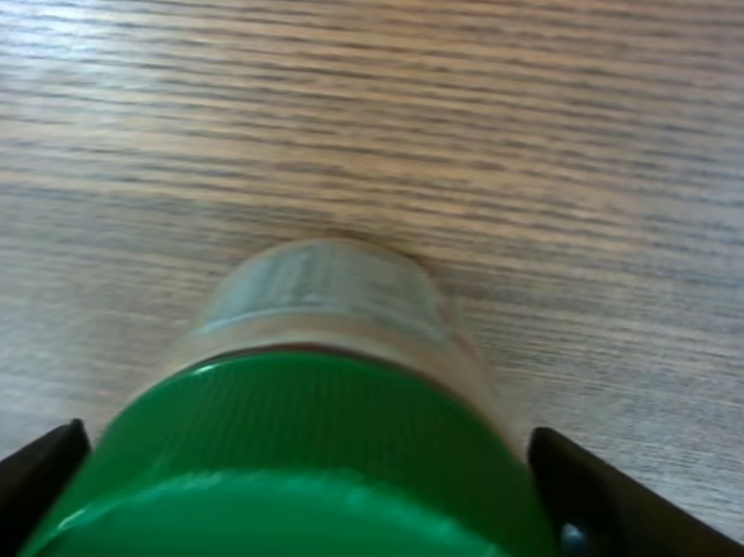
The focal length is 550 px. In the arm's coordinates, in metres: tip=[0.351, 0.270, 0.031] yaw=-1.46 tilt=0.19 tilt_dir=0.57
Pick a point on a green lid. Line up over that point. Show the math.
Green lid: pixel (295, 453)
Going straight down, the gripper lands at: (321, 348)
Error right in the image ≈ 0.001 m
Error up in the image ≈ 0.021 m, ignoring height (the point only appears below the landing spot because of the viewpoint)
Image right, in the arm's axes = (cos(yaw), sin(yaw)) = (cos(-1.46), sin(-1.46)) = (0.111, -0.994)
Image up, in the arm's axes = (-sin(yaw), cos(yaw)) = (0.994, 0.111)
Move = error right × image right + error up × image up = 0.001 × (0.111, -0.994) + 0.021 × (0.994, 0.111) = (0.021, 0.001) m
New position = tip + move = (0.351, 0.270) + (0.021, 0.001) = (0.372, 0.271) m
Length of the move = √(0.021² + 0.001²) = 0.021 m
Lined up to begin with (within 0.02 m)? 0.021 ≥ 0.02, so no
